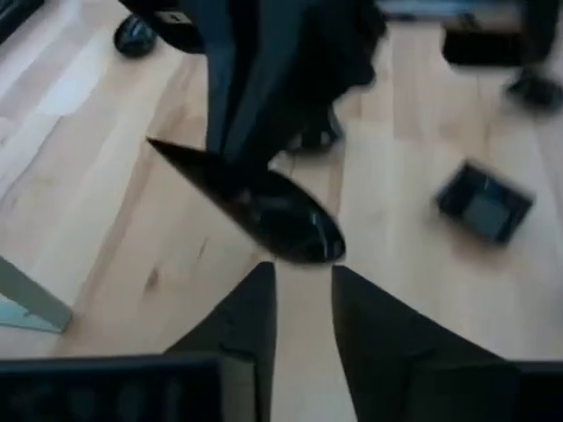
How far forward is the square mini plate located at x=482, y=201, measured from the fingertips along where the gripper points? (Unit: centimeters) 19.3 cm
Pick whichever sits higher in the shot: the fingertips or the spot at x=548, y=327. the fingertips
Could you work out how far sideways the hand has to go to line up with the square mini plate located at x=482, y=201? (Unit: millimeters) 157 mm to the right
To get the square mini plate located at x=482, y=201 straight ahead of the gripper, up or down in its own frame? down
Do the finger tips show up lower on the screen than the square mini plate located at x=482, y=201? yes
